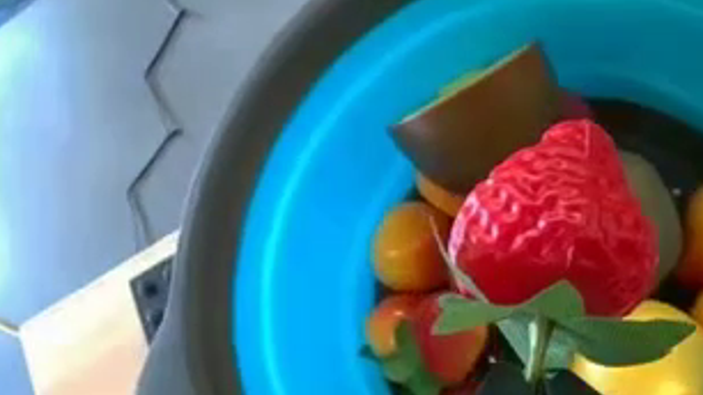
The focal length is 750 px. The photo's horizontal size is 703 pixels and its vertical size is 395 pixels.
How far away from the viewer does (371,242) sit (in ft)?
0.827

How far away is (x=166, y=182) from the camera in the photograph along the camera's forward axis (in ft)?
5.374

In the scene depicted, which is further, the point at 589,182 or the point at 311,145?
the point at 311,145

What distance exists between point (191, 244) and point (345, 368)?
0.205ft

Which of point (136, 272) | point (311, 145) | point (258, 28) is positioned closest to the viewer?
point (311, 145)

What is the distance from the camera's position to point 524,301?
0.100m

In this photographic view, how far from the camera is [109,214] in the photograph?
168.4cm

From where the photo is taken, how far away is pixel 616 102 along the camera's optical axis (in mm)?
237

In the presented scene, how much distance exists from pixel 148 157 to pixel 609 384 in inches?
62.33

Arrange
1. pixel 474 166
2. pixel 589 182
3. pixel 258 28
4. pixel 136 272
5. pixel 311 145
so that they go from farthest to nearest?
pixel 258 28 → pixel 136 272 → pixel 311 145 → pixel 474 166 → pixel 589 182

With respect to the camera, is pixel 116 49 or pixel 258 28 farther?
pixel 116 49

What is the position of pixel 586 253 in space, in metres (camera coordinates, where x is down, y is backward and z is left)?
(0.008, -0.100, -0.033)

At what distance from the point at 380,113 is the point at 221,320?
8.0cm

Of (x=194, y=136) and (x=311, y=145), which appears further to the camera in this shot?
(x=194, y=136)

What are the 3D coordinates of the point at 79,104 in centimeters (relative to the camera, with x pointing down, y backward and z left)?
(-20.2, -181.0, 60.2)

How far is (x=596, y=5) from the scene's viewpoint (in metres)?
0.212

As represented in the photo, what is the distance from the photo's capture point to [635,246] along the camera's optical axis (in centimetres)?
10.4

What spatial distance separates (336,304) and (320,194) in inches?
1.43

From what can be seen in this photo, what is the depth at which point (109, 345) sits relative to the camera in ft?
1.616

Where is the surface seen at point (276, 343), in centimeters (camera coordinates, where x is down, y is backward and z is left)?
(4.4, -22.5, 2.2)

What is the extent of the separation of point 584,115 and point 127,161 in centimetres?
157.3

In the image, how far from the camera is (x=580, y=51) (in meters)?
0.226

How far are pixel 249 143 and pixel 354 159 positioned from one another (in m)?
0.036
